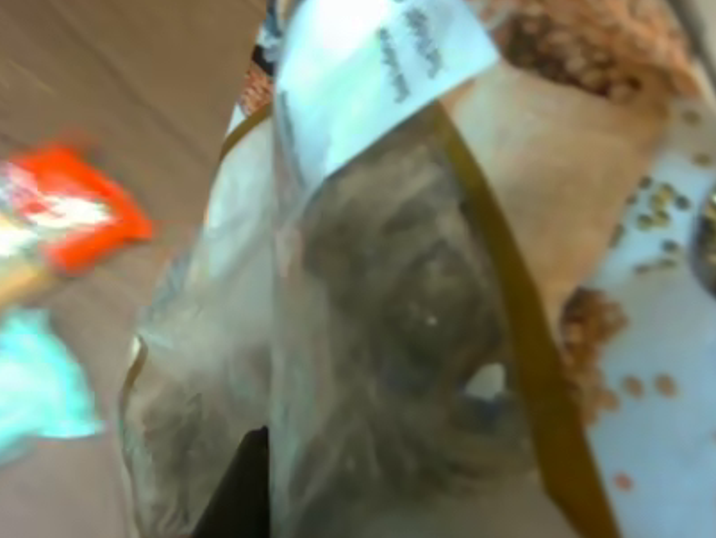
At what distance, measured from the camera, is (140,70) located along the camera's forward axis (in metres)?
0.461

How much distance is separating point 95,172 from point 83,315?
10.2 cm

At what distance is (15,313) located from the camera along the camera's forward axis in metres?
0.364

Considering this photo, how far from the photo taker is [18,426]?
0.336 m

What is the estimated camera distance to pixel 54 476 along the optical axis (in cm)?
35.4

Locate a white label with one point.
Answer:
[375, 33]

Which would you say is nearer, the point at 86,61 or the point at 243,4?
the point at 86,61

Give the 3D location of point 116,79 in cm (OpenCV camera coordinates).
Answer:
(-19.6, -15.4, 45.2)

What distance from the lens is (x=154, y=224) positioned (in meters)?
0.424

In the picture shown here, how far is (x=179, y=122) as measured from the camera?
1.502 feet

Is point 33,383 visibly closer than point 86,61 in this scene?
Yes

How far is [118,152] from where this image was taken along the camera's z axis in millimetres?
433

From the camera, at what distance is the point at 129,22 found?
47.2 cm

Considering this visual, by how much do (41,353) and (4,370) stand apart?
2.4 cm

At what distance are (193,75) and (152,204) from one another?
12.4 centimetres

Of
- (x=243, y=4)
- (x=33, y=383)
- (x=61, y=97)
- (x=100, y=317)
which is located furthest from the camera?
(x=243, y=4)

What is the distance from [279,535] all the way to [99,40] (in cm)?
49.6

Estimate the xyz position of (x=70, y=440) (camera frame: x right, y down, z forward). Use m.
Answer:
(-0.185, 0.110, 0.362)
